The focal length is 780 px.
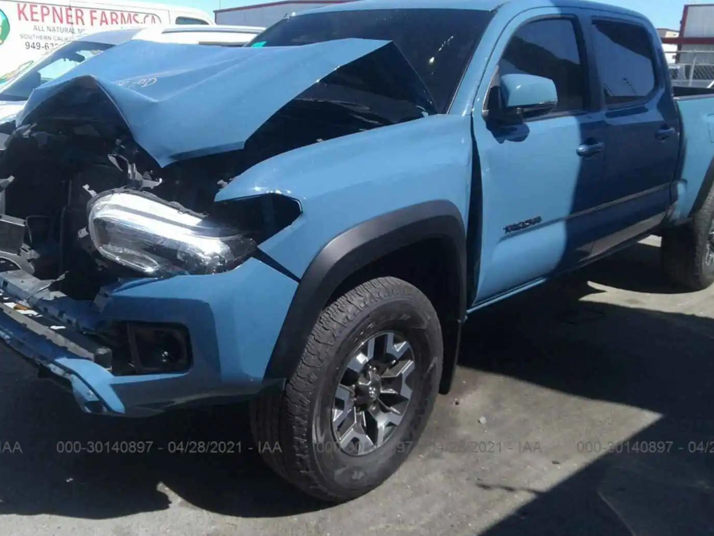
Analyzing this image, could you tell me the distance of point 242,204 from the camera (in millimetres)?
2592

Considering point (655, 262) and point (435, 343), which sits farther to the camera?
point (655, 262)

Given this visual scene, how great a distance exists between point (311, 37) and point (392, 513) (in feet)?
8.33

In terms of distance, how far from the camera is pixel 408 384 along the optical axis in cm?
319

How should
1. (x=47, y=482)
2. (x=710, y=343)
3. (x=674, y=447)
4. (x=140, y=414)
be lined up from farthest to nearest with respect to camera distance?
(x=710, y=343) > (x=674, y=447) > (x=47, y=482) > (x=140, y=414)

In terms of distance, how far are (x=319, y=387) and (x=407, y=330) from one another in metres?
0.51

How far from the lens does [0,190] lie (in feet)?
10.9

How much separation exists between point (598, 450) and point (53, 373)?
240 centimetres

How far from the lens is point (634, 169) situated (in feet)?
14.8

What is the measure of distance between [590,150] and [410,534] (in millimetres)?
2180

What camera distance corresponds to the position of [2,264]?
10.5 ft

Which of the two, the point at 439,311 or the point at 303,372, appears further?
the point at 439,311

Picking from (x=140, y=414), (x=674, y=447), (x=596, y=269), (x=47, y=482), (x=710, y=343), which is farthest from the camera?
(x=596, y=269)

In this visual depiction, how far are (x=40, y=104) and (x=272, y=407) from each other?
1610 millimetres

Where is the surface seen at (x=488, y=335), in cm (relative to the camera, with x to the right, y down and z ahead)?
(82, 42, 495)

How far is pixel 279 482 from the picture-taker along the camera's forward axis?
3.24 metres

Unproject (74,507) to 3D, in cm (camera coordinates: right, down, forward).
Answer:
(-110, 93, 297)

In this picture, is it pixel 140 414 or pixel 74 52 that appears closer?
pixel 140 414

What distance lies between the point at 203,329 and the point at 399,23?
2.18m

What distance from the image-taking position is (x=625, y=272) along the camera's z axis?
6.53 m

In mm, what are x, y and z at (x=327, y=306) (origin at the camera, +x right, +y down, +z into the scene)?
(-105, 137, 2794)

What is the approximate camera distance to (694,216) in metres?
5.59

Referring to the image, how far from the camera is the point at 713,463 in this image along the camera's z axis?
3.56 m
